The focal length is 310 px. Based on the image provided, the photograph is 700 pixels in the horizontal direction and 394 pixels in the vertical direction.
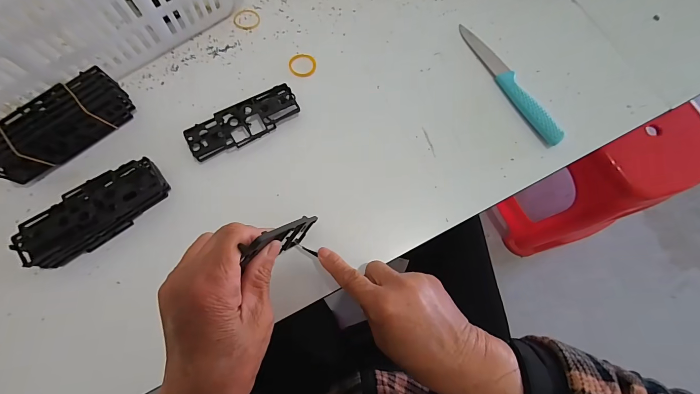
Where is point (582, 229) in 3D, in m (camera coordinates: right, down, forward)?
(0.620, 0.088, 0.824)

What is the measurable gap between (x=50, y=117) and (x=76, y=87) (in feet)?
0.128

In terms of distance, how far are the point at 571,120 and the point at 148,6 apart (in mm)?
470

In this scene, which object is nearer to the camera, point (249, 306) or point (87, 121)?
point (249, 306)

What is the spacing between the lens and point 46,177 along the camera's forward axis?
321mm

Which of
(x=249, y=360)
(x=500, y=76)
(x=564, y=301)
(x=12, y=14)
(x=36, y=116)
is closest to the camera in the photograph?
(x=249, y=360)

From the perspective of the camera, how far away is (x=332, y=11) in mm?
392

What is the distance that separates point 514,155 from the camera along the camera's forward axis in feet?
1.124

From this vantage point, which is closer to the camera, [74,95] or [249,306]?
[249,306]

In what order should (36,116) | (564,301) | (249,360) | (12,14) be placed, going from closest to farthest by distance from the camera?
(249,360) → (12,14) → (36,116) → (564,301)

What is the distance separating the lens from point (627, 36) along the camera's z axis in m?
0.389

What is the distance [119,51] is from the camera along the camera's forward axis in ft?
1.072

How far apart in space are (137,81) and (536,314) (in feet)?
4.190

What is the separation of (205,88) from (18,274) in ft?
0.841

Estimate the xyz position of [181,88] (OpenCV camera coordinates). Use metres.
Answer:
(-0.196, -0.126, 0.358)

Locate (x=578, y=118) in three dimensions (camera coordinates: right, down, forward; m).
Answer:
(0.264, -0.091, 0.357)

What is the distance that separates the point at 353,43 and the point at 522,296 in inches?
42.67

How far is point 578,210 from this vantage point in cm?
79.6

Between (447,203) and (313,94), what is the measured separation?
19.4 centimetres

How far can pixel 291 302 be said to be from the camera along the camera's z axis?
0.947 ft

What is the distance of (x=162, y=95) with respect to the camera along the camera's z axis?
1.162 feet

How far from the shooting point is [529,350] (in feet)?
0.824

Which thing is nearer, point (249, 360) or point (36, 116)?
point (249, 360)
